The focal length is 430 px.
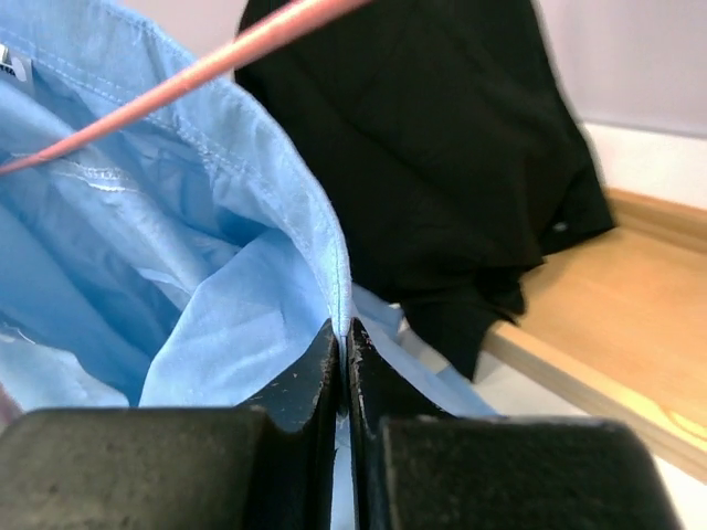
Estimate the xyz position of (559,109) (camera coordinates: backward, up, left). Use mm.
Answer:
(-450, 167, -216)

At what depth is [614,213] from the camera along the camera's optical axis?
1.621 feet

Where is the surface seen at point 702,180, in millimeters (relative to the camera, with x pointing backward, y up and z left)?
(-521, 108, -425)

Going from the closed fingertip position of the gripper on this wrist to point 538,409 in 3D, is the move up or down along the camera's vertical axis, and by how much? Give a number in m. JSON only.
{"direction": "down", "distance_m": 0.112}

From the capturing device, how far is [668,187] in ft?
1.75

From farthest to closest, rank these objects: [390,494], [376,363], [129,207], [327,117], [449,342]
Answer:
[449,342] → [327,117] → [129,207] → [376,363] → [390,494]

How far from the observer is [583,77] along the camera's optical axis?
2.179ft

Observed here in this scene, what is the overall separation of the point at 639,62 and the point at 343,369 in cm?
69.9

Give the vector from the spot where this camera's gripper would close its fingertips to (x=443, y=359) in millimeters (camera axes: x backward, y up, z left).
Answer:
(-322, -79, -102)

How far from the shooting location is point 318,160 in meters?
0.32

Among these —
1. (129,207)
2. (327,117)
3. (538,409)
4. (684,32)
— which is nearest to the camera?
(129,207)

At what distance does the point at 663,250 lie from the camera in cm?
46.8

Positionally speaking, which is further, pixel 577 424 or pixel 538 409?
pixel 538 409

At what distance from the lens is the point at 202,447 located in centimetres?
3.2

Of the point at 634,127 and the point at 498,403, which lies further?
the point at 634,127

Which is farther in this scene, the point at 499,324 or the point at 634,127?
the point at 634,127

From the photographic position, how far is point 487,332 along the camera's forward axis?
0.42m

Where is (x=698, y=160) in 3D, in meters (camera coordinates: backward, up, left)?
(-0.545, 0.138, -0.440)

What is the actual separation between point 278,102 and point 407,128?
0.336ft

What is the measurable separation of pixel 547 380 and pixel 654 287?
160mm

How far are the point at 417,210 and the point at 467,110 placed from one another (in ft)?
0.29

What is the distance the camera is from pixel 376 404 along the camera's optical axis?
0.263 ft

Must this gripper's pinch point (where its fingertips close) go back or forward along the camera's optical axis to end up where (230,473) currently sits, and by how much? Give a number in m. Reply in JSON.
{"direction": "back", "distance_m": 0.118}

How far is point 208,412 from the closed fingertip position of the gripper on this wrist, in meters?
0.12

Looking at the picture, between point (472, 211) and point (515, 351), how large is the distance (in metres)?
0.14

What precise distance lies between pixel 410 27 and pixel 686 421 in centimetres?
35.4

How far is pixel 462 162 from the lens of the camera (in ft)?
1.19
